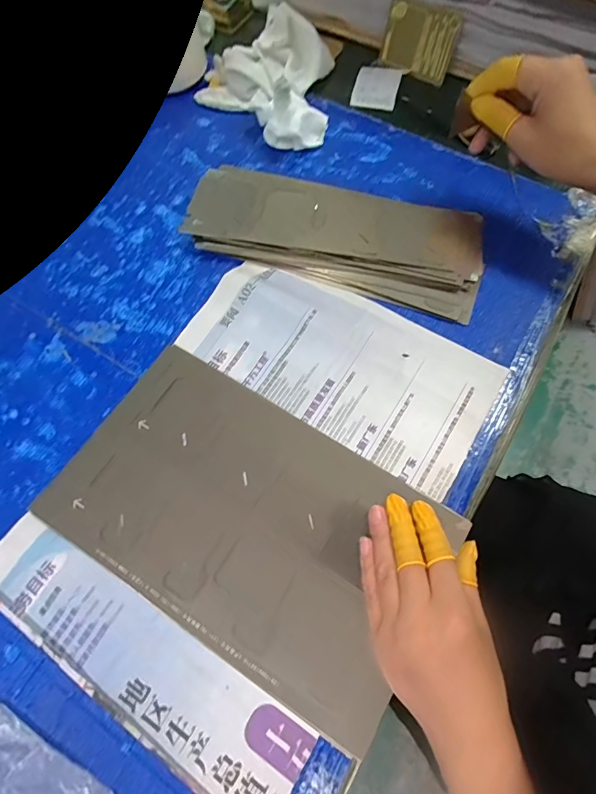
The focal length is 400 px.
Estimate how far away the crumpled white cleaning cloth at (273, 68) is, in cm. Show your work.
Opposite edges: (214, 58), (327, 126)
Real size ≈ 15.3 cm
Size in the image = √((327 - 214)² + (126 - 58)²) = 132 px
Distance = focal length × real size / size in the image = 400 × 15.3 / 132 = 46.4 cm
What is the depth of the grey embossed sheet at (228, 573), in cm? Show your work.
Opposite edges: (71, 459), (389, 701)
Real size ≈ 31.5 cm
Size in the image = √((389 - 71)² + (701 - 459)²) = 400 px
Distance = focal length × real size / size in the image = 400 × 31.5 / 400 = 31.5 cm
